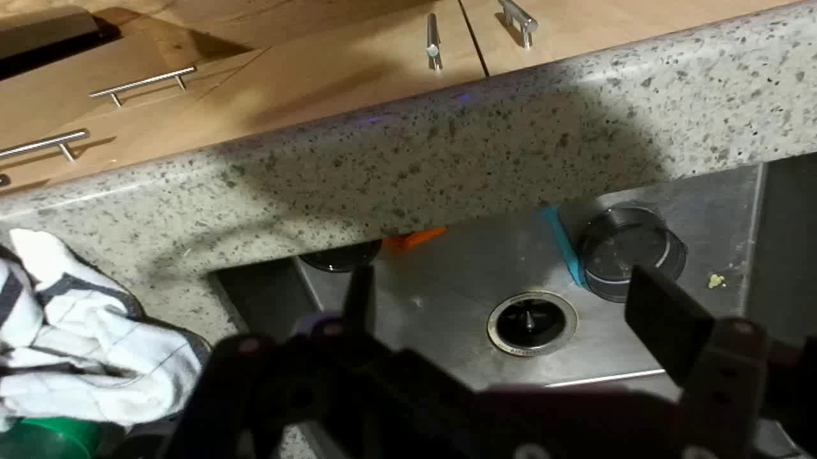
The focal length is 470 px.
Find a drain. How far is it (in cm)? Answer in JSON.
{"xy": [532, 320], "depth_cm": 61.3}
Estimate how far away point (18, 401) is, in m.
0.357
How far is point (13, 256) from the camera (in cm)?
37.0
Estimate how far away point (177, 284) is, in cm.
38.8
